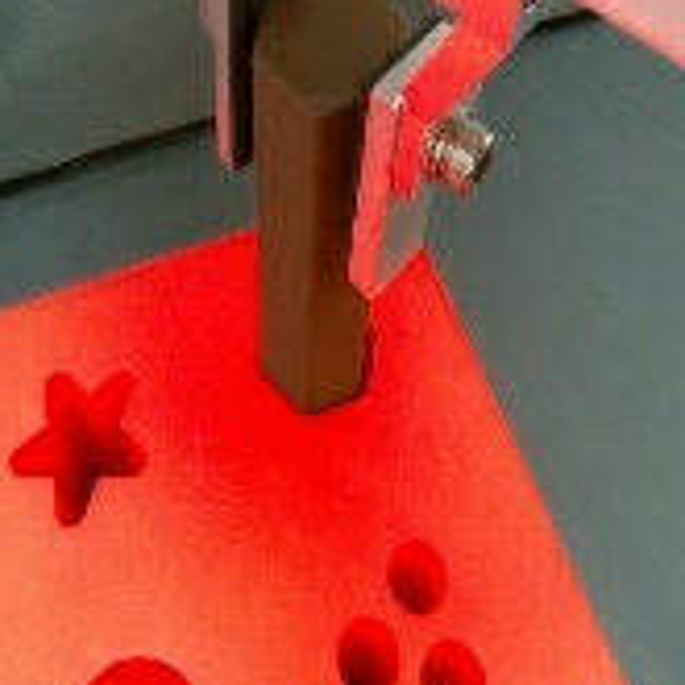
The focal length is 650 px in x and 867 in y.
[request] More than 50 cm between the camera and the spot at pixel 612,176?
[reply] No.
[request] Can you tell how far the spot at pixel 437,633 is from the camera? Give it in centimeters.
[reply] 15.7
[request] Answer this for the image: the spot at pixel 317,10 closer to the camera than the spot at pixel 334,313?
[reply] Yes.
